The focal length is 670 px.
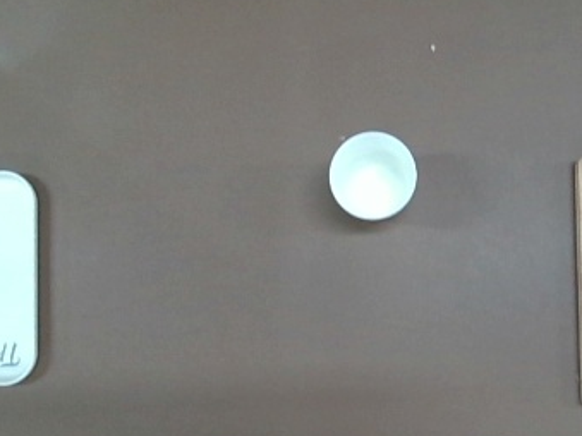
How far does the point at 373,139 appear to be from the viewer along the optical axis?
60.2 cm

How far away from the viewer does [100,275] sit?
0.708 meters

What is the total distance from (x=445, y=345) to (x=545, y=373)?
100mm

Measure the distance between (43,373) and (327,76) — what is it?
0.420m

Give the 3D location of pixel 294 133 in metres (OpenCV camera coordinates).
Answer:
(0.005, -0.084, 0.687)

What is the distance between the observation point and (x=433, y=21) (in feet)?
2.209

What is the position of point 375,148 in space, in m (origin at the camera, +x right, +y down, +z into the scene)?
(0.077, -0.062, 0.608)

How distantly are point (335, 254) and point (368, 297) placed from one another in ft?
0.176

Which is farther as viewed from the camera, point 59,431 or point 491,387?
point 59,431

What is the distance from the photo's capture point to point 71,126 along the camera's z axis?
735 mm

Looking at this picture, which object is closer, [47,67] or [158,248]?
[158,248]

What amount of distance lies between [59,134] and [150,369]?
0.858 ft

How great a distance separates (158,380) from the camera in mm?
682

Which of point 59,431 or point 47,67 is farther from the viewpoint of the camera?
point 47,67

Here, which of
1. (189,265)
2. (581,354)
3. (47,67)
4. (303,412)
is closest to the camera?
(581,354)

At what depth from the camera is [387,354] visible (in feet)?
2.097

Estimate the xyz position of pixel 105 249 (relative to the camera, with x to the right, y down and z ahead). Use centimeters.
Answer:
(-18.7, 3.5, 71.1)

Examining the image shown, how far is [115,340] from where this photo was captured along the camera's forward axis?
696 millimetres

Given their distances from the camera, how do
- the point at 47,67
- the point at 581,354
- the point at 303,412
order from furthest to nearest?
the point at 47,67, the point at 303,412, the point at 581,354

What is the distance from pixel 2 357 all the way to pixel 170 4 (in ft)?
1.321

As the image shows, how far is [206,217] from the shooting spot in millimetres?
694

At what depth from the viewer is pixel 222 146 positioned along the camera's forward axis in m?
0.700

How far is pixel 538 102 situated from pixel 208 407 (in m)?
0.446
